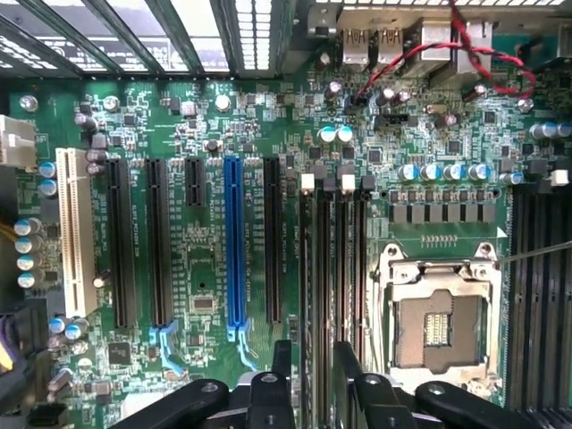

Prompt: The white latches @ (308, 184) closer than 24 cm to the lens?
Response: yes

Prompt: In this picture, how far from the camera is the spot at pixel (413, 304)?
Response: approx. 20.1 cm

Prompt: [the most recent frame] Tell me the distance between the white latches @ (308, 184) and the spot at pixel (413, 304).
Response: approx. 9.4 cm

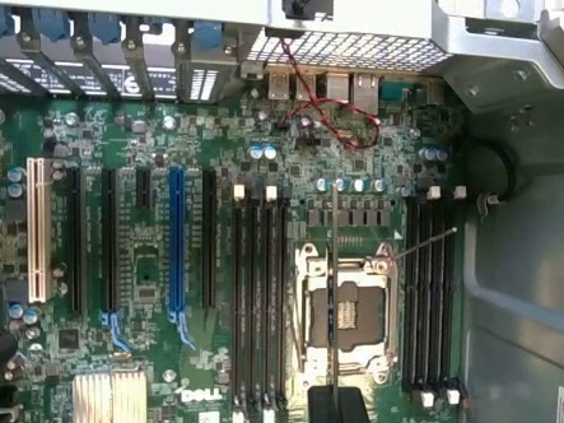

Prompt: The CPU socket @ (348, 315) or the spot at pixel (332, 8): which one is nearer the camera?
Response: the spot at pixel (332, 8)

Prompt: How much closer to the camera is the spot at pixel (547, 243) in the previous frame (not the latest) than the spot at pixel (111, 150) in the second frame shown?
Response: 11.5 cm

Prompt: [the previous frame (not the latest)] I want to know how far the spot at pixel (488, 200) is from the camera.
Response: approx. 20.3 cm

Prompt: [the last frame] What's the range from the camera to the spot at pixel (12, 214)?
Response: approx. 30.5 cm

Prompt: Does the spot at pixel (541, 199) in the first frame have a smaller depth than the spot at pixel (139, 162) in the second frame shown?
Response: yes

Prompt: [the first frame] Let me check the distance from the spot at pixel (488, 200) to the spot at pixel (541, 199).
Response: approx. 2.9 cm

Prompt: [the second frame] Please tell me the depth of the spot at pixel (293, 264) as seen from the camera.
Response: approx. 34.3 cm

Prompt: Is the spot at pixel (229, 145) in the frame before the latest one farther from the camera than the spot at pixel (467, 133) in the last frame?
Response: no

